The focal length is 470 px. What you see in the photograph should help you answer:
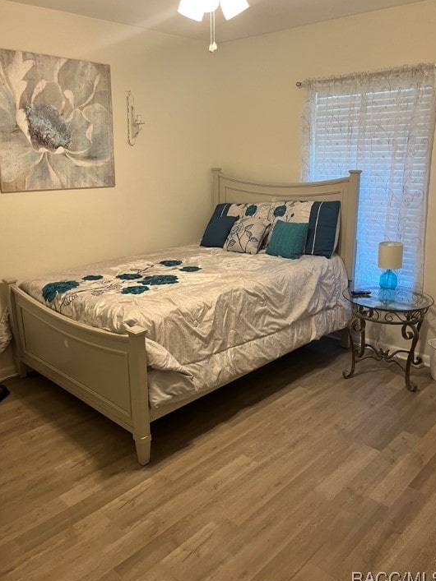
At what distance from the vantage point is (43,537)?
6.40 ft

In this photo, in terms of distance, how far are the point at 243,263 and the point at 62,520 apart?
197 centimetres

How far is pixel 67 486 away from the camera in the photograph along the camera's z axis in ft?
7.36

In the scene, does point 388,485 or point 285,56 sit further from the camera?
point 285,56

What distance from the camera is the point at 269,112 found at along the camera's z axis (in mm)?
4003

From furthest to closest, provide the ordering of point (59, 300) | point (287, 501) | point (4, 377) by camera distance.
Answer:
point (4, 377) > point (59, 300) > point (287, 501)

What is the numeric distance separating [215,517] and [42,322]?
1.57 m

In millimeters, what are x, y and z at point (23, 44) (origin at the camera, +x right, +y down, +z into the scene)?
(-1271, -1608, 3041)

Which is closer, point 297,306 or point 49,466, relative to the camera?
point 49,466

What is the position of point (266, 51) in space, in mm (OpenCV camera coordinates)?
(406, -2020, 3904)

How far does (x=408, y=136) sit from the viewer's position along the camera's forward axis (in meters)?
3.22

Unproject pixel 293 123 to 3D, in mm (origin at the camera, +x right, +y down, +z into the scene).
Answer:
(626, -1388, 3855)

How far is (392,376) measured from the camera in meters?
3.29

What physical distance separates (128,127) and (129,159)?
24 centimetres

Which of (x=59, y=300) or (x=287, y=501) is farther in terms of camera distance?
(x=59, y=300)

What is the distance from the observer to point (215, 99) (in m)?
4.35

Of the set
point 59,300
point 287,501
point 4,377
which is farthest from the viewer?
point 4,377

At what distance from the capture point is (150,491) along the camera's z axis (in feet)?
7.23

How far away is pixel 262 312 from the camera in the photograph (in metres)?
2.93

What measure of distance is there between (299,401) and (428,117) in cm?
209

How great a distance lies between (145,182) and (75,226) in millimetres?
743

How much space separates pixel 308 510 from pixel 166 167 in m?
2.98

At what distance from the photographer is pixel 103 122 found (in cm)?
353
